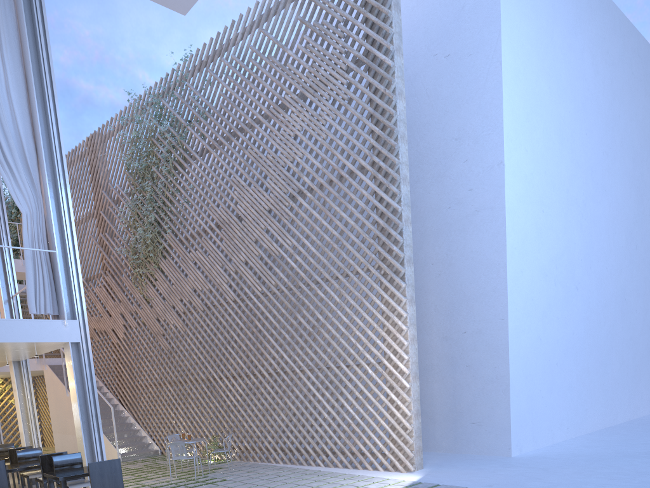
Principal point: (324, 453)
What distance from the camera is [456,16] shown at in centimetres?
445

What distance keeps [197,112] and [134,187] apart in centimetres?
137

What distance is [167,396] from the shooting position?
6526 millimetres

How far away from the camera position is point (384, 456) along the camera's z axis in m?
4.54

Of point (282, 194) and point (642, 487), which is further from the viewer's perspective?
point (282, 194)

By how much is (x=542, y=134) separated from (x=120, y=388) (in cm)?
581

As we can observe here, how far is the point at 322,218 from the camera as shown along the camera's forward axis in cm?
446

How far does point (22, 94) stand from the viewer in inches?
149

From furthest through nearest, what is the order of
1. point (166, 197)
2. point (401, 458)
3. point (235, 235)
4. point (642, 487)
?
point (166, 197) → point (235, 235) → point (401, 458) → point (642, 487)

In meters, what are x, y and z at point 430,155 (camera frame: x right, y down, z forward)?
(0.98, -2.76, 4.83)

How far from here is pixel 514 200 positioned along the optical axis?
448 cm

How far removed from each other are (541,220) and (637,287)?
2.70 meters

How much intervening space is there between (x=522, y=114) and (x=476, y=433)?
2767 mm

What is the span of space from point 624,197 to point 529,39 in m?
2.50

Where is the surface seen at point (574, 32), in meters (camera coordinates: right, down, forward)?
(2.42, -4.09, 5.07)

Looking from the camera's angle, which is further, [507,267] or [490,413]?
[490,413]

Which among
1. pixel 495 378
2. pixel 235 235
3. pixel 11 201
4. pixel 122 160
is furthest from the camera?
pixel 11 201

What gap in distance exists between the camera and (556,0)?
15.7ft

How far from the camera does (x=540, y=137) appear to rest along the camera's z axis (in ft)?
15.5

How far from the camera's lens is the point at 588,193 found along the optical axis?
549 centimetres

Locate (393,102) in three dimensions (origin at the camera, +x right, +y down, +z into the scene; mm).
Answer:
(513, -2642, 3928)

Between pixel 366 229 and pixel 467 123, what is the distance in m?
1.36

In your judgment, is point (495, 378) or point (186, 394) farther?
point (186, 394)
